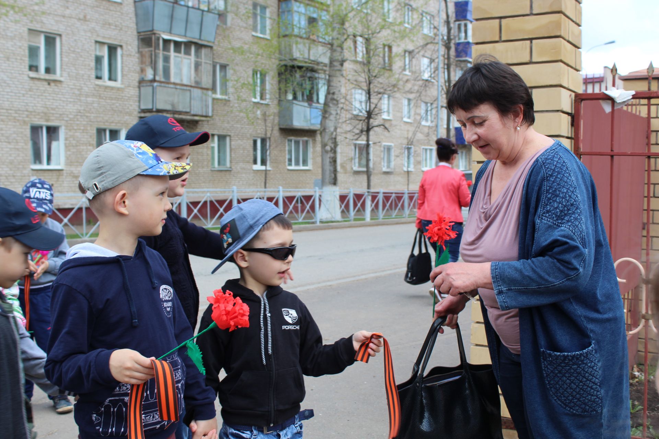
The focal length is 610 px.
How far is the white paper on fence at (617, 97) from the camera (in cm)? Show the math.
Edge pixels: (602, 107), (635, 91)
Physical size ≈ 19.1 cm
Size in the image = √((635 − 602)² + (107 − 91)²) = 37 px
Depth = focal length × physical size / size in the image = 610 × 19.1 / 37 = 314.9 cm
